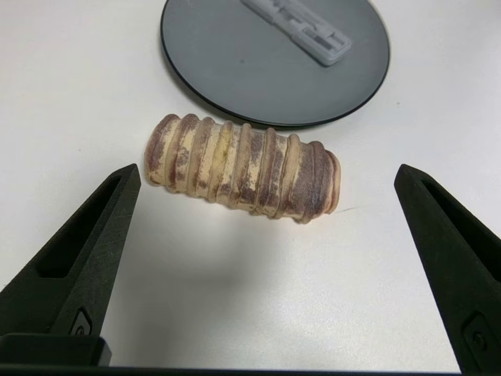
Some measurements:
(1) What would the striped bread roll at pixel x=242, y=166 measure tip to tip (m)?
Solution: 0.149 m
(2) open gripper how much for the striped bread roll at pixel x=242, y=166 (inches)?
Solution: 2.6 in
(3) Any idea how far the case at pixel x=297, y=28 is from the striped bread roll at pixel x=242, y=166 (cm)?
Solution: 18.0 cm
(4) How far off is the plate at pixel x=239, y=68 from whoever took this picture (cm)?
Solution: 32.8 cm
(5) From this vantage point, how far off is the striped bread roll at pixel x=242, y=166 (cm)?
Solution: 24.9 cm
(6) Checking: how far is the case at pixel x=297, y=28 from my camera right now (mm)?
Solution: 340 mm
